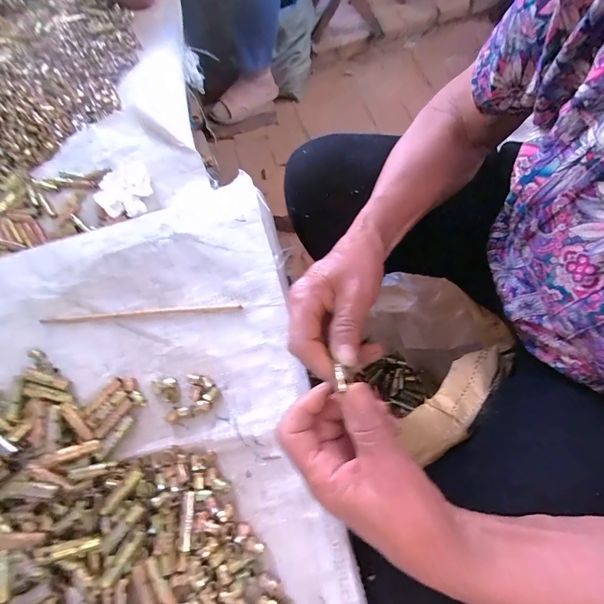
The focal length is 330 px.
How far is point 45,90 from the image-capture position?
0.490m

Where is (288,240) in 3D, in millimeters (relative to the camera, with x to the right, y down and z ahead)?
(-36, -165, 882)

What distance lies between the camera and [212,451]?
0.942ft

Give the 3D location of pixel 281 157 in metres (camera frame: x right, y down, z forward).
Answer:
(-0.086, -0.607, 1.385)

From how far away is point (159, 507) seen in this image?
0.884ft

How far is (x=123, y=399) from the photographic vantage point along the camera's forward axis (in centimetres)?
30.7

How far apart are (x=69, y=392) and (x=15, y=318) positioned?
0.117 m

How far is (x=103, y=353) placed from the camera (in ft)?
1.079

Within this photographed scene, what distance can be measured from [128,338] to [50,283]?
125 mm

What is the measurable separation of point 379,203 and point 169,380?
0.259m

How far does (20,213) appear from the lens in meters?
0.424

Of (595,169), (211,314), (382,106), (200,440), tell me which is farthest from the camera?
(382,106)

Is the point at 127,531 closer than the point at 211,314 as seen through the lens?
Yes

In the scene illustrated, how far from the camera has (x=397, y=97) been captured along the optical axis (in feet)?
4.875

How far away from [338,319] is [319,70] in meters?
1.360

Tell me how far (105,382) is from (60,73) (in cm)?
51.9

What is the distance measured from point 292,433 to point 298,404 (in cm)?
1.8

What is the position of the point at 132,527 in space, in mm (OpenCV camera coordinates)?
(-131, 175, 256)

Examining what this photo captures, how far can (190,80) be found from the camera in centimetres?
51.7

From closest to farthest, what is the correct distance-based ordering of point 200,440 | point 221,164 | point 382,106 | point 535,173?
point 535,173 < point 200,440 < point 221,164 < point 382,106

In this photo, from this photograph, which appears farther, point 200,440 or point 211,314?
point 211,314

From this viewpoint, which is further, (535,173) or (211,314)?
(211,314)

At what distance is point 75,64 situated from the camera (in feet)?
1.716
